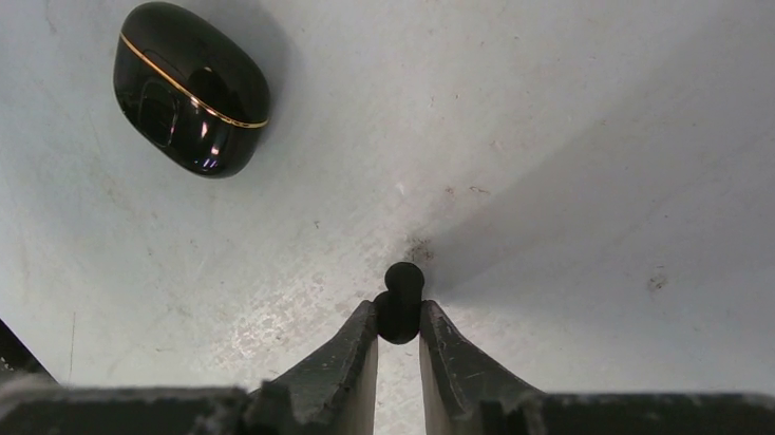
Input: How wide is the black charging case, for grasping purposes? Use a full sentence.
Output: From the image, the width of the black charging case is estimated at 51 mm.
